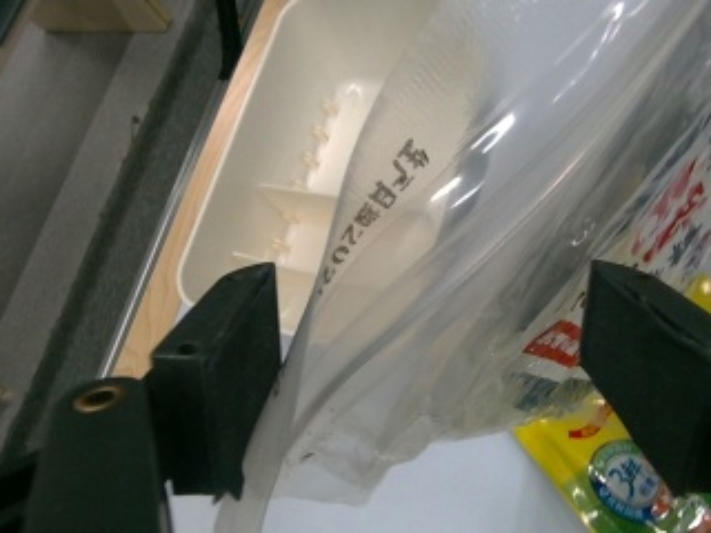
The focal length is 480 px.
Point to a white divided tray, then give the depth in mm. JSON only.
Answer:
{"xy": [243, 209], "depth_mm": 335}

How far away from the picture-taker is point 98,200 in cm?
139.8

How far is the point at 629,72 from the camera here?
9.6 centimetres

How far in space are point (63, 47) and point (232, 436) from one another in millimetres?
2040

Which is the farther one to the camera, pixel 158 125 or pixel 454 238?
pixel 158 125

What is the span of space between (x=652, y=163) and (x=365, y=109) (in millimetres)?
312

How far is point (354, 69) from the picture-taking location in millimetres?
399

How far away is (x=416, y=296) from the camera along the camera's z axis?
3.97 inches

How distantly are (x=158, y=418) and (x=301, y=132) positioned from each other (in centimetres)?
33.6

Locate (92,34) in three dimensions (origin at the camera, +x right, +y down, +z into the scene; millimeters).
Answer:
(-887, -784, 1658)

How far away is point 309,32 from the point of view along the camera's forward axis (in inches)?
14.17

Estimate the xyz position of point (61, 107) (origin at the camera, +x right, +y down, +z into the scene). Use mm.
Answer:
(-946, -512, 1589)

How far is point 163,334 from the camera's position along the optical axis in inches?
16.73

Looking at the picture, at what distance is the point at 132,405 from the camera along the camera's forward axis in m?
0.066

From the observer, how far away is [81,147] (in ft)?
4.894

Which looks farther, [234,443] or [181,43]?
[181,43]

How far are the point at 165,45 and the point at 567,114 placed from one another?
1.675 m

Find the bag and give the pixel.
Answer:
[489, 223]

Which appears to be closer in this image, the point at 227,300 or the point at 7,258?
the point at 227,300
